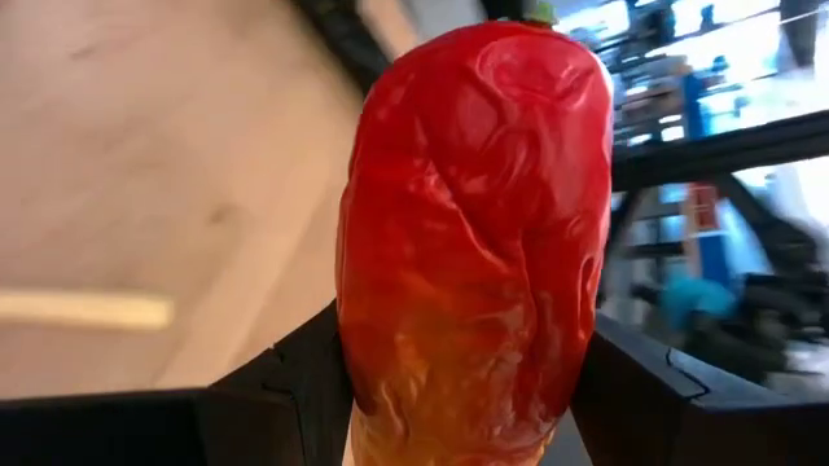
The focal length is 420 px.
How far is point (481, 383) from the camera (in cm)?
7.8
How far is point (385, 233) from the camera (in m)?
0.074
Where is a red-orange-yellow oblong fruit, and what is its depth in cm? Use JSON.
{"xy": [476, 206], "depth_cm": 7.2}
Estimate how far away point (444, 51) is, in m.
0.074
